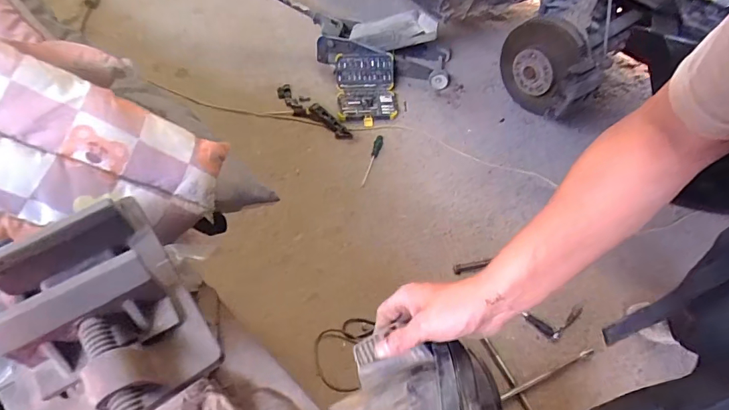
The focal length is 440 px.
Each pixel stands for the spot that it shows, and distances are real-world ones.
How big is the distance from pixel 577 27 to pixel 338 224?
0.996 meters

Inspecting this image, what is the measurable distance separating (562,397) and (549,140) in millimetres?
1018

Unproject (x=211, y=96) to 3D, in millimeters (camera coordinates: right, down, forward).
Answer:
(-650, -459, 1873)

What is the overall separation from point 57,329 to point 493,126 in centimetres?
173.5

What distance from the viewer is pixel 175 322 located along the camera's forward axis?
1.586ft

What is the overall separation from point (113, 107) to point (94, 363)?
0.374 m

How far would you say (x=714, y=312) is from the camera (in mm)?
590

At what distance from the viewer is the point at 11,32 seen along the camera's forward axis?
84.0 cm

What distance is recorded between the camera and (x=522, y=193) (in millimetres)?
1621

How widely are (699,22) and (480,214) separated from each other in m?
0.794

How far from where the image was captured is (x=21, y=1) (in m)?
0.896

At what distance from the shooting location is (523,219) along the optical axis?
1.540 metres

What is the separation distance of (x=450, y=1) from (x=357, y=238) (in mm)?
930

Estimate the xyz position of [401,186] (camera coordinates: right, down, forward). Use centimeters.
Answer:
(13.9, -6.8, 164.3)

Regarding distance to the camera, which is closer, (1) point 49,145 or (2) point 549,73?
(1) point 49,145

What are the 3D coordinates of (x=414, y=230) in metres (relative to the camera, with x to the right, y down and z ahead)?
(0.171, 0.089, 1.529)

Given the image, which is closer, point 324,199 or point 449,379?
point 449,379

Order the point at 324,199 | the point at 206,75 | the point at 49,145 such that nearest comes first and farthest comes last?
the point at 49,145 → the point at 324,199 → the point at 206,75

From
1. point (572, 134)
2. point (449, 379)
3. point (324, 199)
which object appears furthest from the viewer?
point (572, 134)

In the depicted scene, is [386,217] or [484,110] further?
[484,110]

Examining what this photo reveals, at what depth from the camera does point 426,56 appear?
200.8 centimetres

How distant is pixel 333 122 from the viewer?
177.2 centimetres

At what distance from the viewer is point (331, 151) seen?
1727 mm
